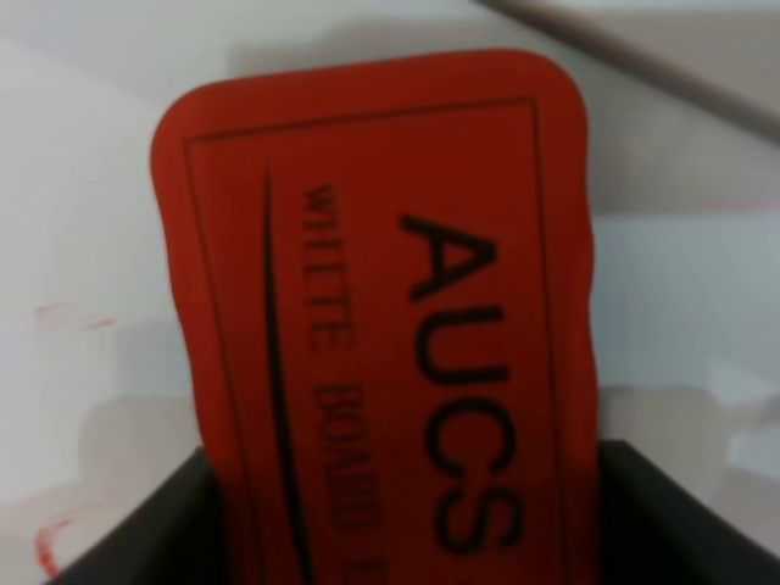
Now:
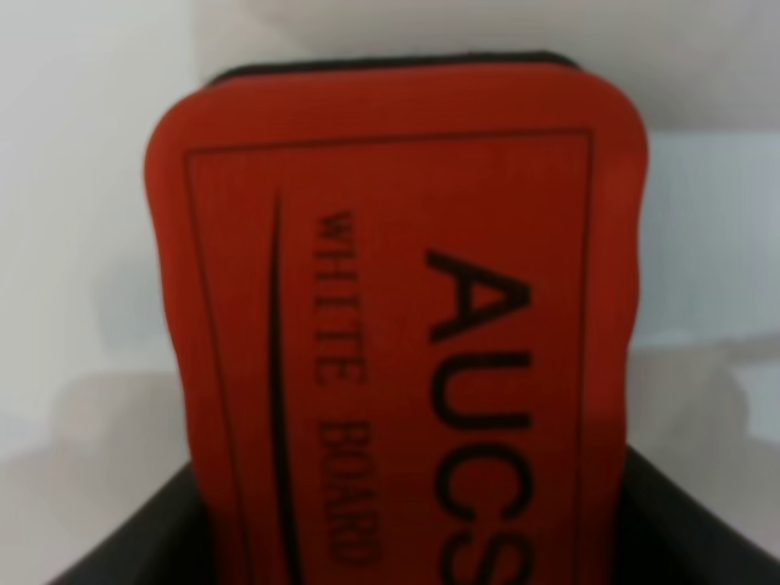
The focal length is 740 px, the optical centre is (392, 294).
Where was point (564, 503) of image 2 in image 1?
moved
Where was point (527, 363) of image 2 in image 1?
moved
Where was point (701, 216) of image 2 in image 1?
hidden
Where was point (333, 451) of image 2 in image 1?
moved
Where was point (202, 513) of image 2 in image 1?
on the gripper
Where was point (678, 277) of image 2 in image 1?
hidden
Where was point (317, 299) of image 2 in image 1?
moved
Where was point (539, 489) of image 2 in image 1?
moved
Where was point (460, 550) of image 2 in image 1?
moved
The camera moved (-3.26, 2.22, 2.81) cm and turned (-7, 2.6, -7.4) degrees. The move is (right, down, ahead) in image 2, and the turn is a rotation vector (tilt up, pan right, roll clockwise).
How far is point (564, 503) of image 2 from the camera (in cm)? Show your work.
Same point in image 1: it moved, so can't triangulate
Depth by eye ≈ 9.8 cm
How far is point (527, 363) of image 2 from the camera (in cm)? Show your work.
Same point in image 1: it moved, so can't triangulate
Depth by eye ≈ 9.2 cm
